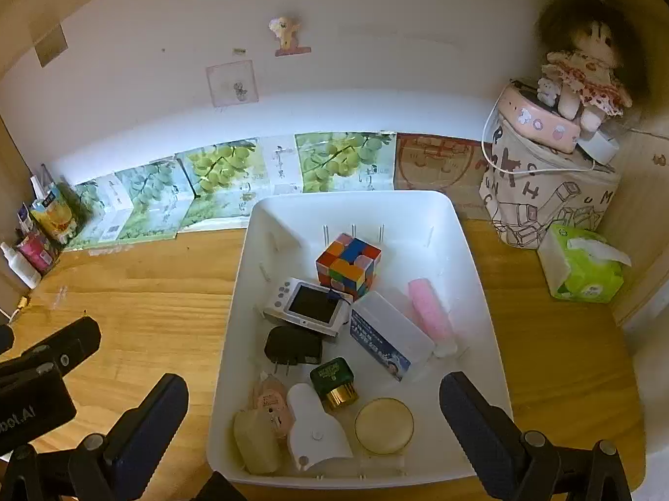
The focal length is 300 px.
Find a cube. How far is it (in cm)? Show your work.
Location: (347, 266)
Endpoints: (322, 253), (373, 276)
Size in the image = √((373 − 322)² + (276 − 253)²) = 56 px
Physical size ≈ 6.0 cm
Distance = focal length × physical size / size in the image = 300 × 6.0 / 56 = 32.1 cm
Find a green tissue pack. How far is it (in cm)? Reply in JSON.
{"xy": [572, 257], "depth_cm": 26.8}
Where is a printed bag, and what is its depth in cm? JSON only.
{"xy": [523, 204], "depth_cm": 30.4}
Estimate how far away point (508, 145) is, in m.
0.291
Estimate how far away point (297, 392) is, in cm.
26.3
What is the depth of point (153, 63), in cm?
24.3
